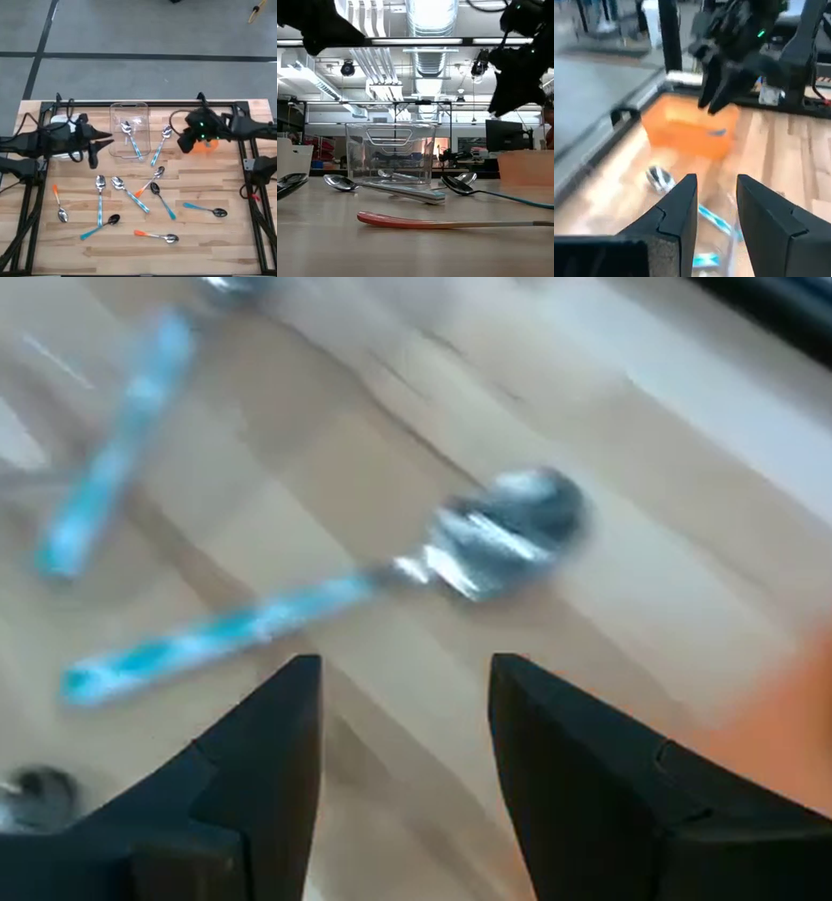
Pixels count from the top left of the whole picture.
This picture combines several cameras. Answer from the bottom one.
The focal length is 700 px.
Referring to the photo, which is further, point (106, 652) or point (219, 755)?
point (106, 652)

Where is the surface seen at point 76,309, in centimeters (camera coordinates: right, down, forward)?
(-16.6, -13.6, 32.1)

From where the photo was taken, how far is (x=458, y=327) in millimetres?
301

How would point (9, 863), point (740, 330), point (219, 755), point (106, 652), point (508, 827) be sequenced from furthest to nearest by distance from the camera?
1. point (740, 330)
2. point (106, 652)
3. point (508, 827)
4. point (219, 755)
5. point (9, 863)

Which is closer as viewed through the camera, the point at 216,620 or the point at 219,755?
the point at 219,755

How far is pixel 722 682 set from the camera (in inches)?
9.71

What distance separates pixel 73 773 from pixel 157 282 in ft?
0.75

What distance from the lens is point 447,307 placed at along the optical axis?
0.30m

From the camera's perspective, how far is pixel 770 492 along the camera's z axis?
0.876ft

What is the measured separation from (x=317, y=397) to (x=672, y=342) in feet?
0.48

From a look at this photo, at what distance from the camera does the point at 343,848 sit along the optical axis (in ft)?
0.78

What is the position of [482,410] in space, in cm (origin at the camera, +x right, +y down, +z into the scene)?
(2.6, -7.3, 28.7)

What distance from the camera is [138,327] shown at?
1.032ft

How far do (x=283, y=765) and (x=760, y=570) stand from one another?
232 millimetres

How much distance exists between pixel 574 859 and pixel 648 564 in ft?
0.64

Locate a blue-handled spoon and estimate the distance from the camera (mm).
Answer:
(316, 608), 261 mm

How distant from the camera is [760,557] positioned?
259 millimetres

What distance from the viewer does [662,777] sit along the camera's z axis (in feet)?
0.23
